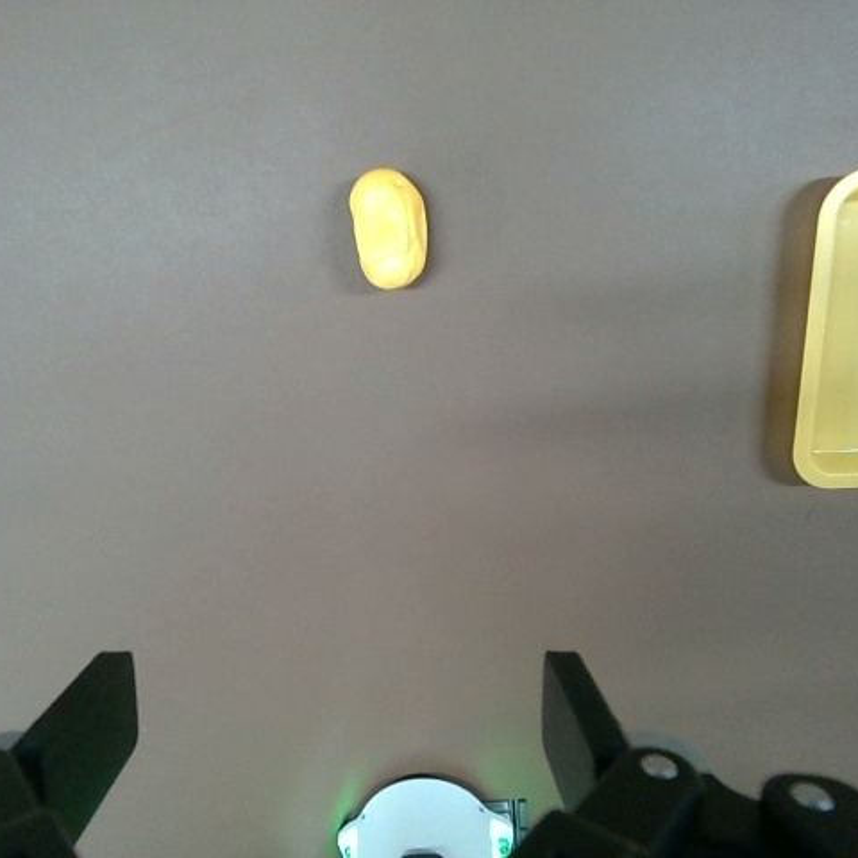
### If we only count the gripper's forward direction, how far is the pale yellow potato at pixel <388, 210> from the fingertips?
about 36.6 centimetres

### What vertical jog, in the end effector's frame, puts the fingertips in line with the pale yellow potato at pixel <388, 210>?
up by 19.8 centimetres

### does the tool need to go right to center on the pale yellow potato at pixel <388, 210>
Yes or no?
yes

